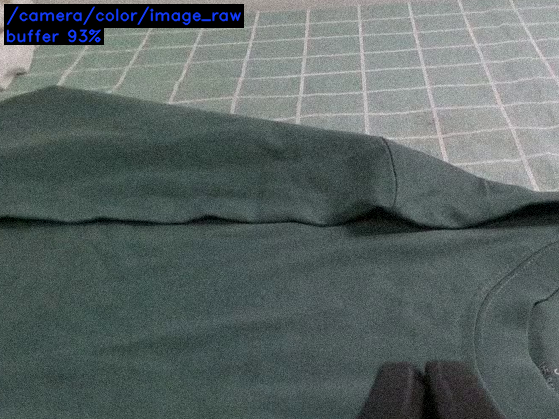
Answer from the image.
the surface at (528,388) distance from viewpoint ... 303 millimetres
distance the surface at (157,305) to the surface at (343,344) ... 98 millimetres
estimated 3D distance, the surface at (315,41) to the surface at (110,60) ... 173 millimetres
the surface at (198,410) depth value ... 326 millimetres
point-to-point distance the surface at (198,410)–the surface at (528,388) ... 136 millimetres
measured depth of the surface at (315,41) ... 676 millimetres
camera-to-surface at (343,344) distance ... 346 millimetres
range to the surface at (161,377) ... 346 millimetres
